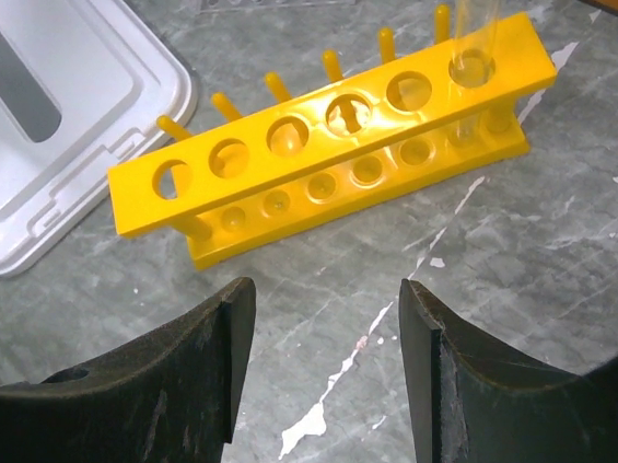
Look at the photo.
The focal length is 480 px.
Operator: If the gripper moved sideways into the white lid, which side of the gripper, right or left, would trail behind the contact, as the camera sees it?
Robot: Right
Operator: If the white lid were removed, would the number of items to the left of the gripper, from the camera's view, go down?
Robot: Yes
